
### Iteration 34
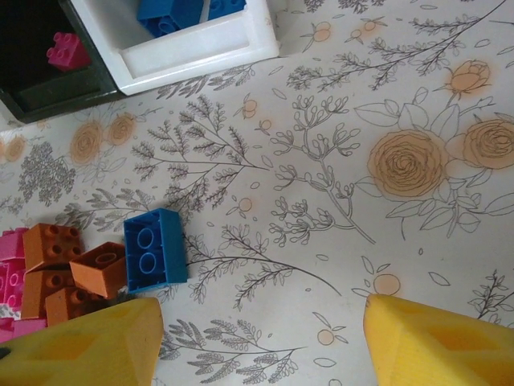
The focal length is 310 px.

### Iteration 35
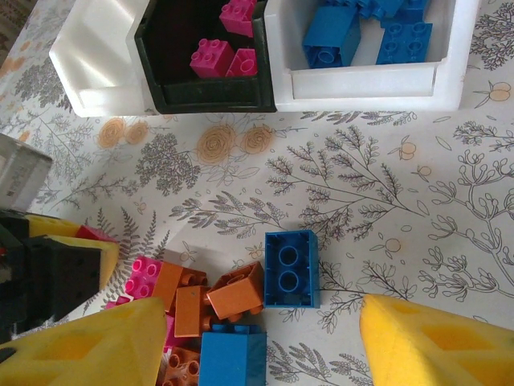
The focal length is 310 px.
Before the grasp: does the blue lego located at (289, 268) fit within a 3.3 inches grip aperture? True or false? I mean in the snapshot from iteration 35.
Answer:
true
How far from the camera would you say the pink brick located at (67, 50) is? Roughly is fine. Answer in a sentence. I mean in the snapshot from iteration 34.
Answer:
The z-distance from the camera to the pink brick located at (67, 50) is 11 inches.
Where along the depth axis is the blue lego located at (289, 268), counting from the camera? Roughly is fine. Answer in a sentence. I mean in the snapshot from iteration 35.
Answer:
From the lens, the blue lego located at (289, 268) is about 8 inches away.
